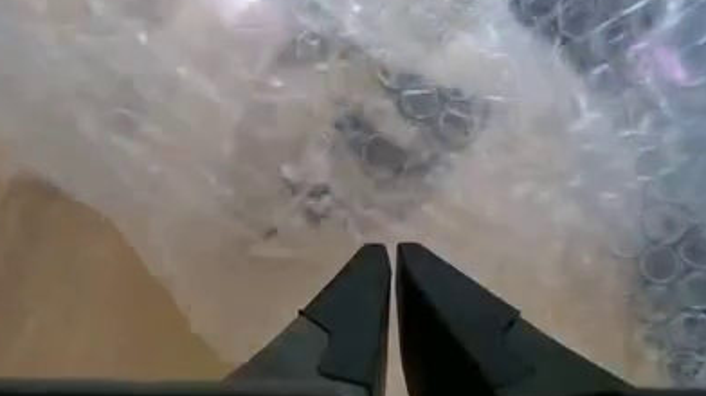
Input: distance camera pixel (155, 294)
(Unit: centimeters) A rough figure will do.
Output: 21 cm.
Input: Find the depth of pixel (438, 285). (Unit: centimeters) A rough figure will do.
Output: 9 cm.
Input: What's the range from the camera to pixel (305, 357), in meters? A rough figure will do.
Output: 0.07 m.
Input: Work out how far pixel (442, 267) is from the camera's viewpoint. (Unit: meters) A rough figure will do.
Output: 0.09 m.
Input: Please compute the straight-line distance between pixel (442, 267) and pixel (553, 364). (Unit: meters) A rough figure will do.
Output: 0.03 m.
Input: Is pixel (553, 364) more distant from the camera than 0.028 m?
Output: Yes.
